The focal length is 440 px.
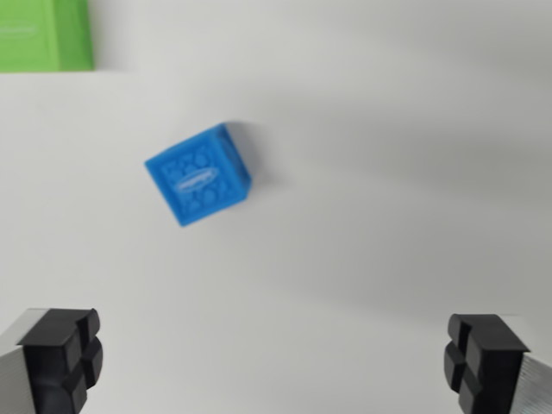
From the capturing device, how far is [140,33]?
0.324 m

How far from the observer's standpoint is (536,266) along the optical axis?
37.1 centimetres

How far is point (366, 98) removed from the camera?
33.4 centimetres

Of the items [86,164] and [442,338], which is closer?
[86,164]

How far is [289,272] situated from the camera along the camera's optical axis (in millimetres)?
377

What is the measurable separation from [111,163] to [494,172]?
1.002ft

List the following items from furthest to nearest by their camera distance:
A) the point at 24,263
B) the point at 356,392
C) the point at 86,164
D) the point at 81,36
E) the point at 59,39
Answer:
the point at 356,392
the point at 24,263
the point at 86,164
the point at 81,36
the point at 59,39

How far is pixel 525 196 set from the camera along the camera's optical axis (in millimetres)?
354

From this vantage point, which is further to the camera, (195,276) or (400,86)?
(195,276)

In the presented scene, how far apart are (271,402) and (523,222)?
27.5 centimetres

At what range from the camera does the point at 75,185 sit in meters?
0.357

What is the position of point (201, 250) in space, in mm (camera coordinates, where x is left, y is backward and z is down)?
(70, -372, 36)

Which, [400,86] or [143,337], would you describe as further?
[143,337]

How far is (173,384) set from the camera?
41.1 centimetres

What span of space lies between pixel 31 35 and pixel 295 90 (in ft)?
0.585

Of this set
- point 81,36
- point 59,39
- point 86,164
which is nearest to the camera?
point 59,39

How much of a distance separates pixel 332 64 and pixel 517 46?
0.135m

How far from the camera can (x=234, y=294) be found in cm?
38.4

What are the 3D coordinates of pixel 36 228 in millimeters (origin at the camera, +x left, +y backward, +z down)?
(207, -369, 17)

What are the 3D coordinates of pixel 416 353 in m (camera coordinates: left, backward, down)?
(-0.120, -0.397, 0.131)

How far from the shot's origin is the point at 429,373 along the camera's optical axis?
15.87 inches

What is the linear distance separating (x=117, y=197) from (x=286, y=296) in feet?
0.541

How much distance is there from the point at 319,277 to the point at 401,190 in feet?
0.332
